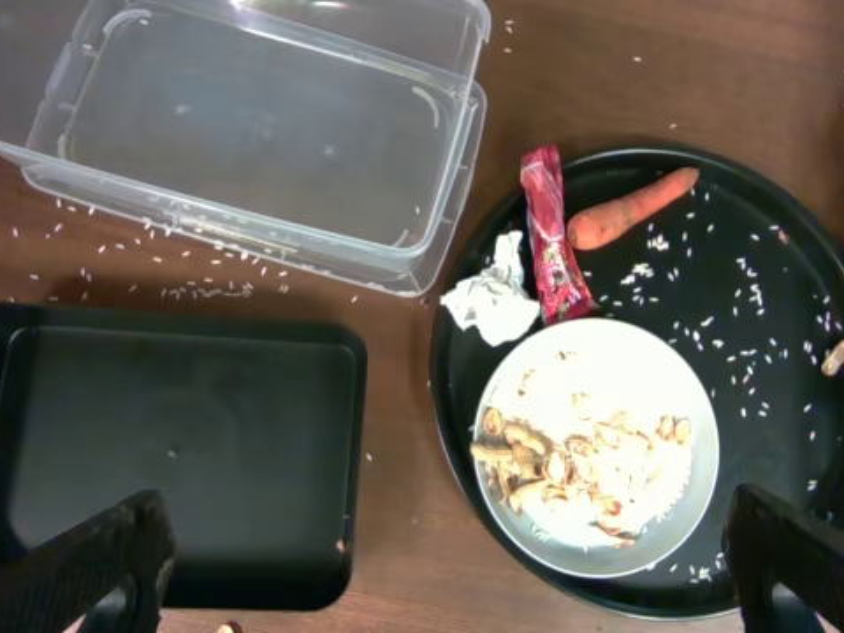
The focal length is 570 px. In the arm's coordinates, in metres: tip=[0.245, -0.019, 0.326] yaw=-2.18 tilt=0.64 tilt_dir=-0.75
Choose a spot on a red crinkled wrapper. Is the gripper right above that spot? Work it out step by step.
Red crinkled wrapper: pixel (567, 301)
Going straight down, the gripper lands at: (404, 440)
Error right in the image ≈ 0.122 m
Error up in the image ≈ 0.107 m
Image right, in the arm's axes = (cos(yaw), sin(yaw)) = (cos(-2.18), sin(-2.18)) = (-0.572, -0.820)
Image up, in the arm's axes = (-sin(yaw), cos(yaw)) = (0.820, -0.572)
Move = error right * image right + error up * image up = 0.122 * (-0.572, -0.820) + 0.107 * (0.820, -0.572) = (0.018, -0.161) m
Goal = tip + move = (0.245, -0.019) + (0.018, -0.161) = (0.263, -0.180) m
Distance to move = sqrt(0.018^2 + (-0.161)^2) = 0.162 m
Lined up (within 0.02 m)? 0.162 >= 0.02, so no
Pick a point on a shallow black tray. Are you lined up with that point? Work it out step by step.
Shallow black tray: pixel (106, 403)
Going straight down, the gripper lands at: (404, 440)
Error right in the image ≈ -0.213 m
Error up in the image ≈ 0.024 m
Image right, in the arm's axes = (cos(yaw), sin(yaw)) = (cos(-2.18), sin(-2.18)) = (-0.572, -0.820)
Image up, in the arm's axes = (-sin(yaw), cos(yaw)) = (0.820, -0.572)
Move = error right * image right + error up * image up = -0.213 * (-0.572, -0.820) + 0.024 * (0.820, -0.572) = (0.142, 0.161) m
Goal = tip + move = (0.245, -0.019) + (0.142, 0.161) = (0.387, 0.142) m
Distance to move = sqrt(0.142^2 + 0.161^2) = 0.215 m
Lined up (within 0.02 m)? 0.215 >= 0.02, so no
